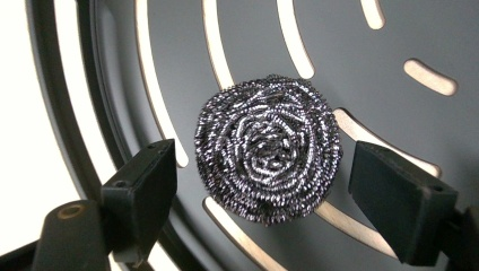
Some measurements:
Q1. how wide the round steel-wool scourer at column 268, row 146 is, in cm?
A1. about 5 centimetres

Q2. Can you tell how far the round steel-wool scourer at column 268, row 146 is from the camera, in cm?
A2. about 9 centimetres

